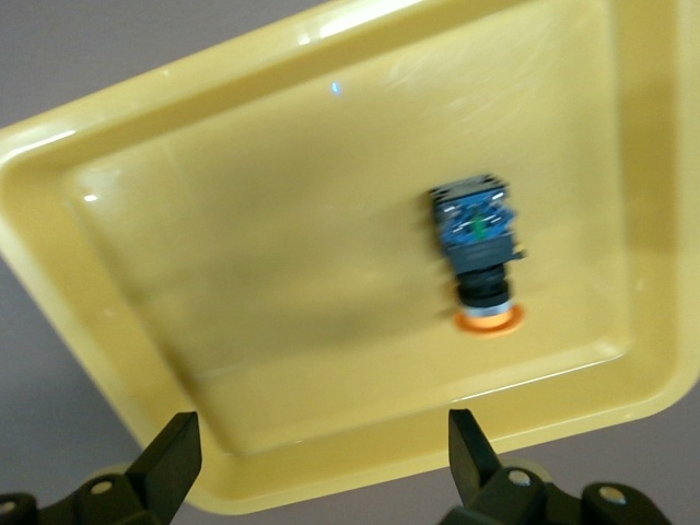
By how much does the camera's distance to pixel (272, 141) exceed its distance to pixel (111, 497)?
115 millimeters
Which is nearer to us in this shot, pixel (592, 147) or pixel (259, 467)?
Pixel (592, 147)
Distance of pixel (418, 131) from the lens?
213 millimeters
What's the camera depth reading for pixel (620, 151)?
216 millimeters
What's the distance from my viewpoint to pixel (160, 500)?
118 millimeters
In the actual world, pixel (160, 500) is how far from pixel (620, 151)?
249 millimeters
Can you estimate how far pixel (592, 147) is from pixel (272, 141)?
164 millimeters
